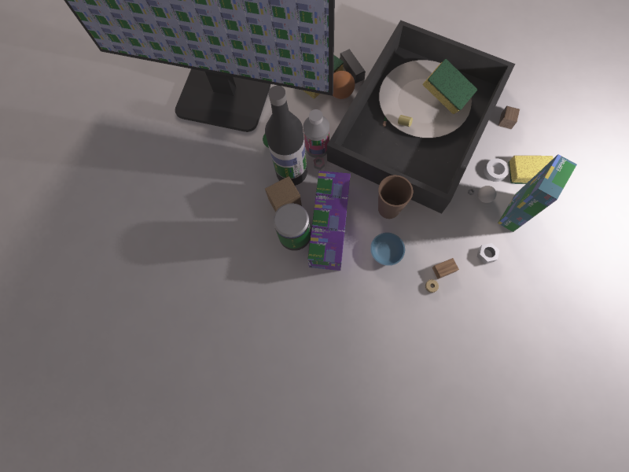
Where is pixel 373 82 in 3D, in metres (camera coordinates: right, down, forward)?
(0.145, -0.379, 1.016)

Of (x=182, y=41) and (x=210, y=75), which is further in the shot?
(x=210, y=75)

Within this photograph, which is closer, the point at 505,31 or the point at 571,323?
the point at 571,323

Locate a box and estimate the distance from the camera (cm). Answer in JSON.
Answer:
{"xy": [283, 193], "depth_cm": 90.6}

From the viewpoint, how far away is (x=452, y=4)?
3.737 feet

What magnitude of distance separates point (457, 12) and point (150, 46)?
81.2 centimetres

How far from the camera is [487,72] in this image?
3.379ft

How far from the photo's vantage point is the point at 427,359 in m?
0.855

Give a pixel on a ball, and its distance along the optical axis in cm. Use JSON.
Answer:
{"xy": [343, 84], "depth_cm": 99.8}

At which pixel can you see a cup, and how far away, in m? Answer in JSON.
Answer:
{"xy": [394, 195], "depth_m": 0.942}

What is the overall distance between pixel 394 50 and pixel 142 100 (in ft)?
2.201

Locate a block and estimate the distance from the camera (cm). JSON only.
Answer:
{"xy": [445, 268], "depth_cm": 88.9}

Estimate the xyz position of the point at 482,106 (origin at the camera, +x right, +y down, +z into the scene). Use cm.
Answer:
(42.2, -32.5, 103.3)

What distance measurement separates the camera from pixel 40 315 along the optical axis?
0.909m

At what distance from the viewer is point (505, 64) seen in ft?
3.227

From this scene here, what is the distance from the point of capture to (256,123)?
1032 mm

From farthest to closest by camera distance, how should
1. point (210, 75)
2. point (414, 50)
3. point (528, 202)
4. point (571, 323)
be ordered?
point (414, 50)
point (210, 75)
point (571, 323)
point (528, 202)

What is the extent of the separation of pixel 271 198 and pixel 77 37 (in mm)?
777

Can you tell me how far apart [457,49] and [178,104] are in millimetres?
714

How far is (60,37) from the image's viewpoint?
114.8 cm

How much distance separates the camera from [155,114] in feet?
3.478
